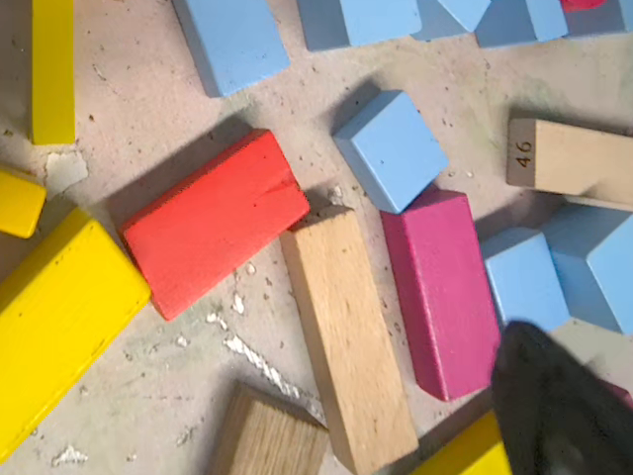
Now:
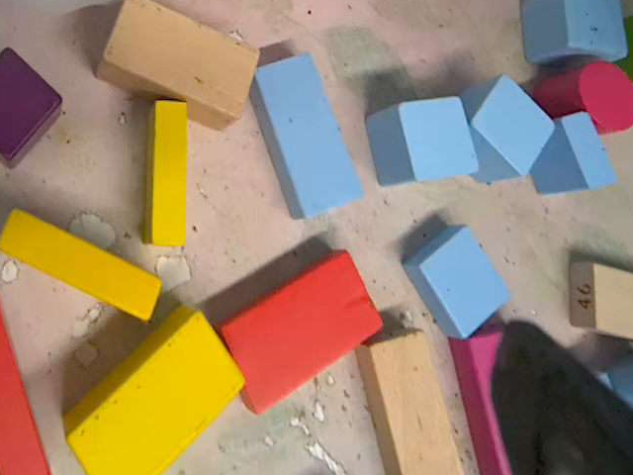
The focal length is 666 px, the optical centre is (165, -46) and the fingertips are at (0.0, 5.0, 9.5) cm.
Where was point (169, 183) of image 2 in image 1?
[54, 69]
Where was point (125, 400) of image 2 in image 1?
[3, 331]
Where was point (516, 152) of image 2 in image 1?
[463, 6]
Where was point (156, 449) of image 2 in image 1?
[45, 383]
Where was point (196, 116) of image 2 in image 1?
out of view
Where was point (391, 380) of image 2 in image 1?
[317, 265]
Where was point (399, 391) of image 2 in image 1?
[325, 276]
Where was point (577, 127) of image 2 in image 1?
out of view
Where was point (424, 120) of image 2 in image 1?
out of view
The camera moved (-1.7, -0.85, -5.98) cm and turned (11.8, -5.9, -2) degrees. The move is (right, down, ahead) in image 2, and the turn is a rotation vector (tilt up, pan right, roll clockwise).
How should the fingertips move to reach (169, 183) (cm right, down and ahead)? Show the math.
In image 1: (54, 69)
Lens distortion: small
Without the rotation = (54, 69) rotated by (-11.8, 5.9, 2) degrees = (113, 212)
Disparity in x = 113 - 169 = -56 px
Pixels from centre = 113 - 165 = -52 px
Depth = (focal length * move right - pixels from centre * move ahead) / disparity = (666 * (-1.7) - (-52) * (-5.98)) / (-56) = (-1132.2 - 310.96) / (-56) = -1443.16 / (-56) = 25.8 cm
Right of the camera: about 0.2 cm
Down from the camera: about 8.2 cm
From the fingertips = (right, down, depth) - fingertips = (0.2, 8.2, 25.8) - (0.0, 5.0, 9.5) = (0.2, 3.2, 16.3) cm
Between the fingers? no
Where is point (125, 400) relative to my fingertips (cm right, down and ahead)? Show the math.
In image 1: (3, 331)
Lens distortion: small
Without the rotation = (3, 331) rotated by (-11.8, 5.9, 2) degrees = (38, 521)
Disparity in y = 521 - 400 = 121 px
Pixels from centre = 521 - (-46) = 567 px
Depth = (focal length * move down - pixels from centre * move ahead) / disparity = (666 * (-0.85) - 567 * (-5.98)) / 121 = (-566.1 - (-3390.66)) / 121 = 2824.56 / 121 = 23.3 cm
Right of the camera: about -1.4 cm
Down from the camera: about 14.5 cm
From the fingertips = (right, down, depth) - fingertips = (-1.4, 14.5, 23.3) - (0.0, 5.0, 9.5) = (-1.4, 9.5, 13.8) cm
Between the fingers? no
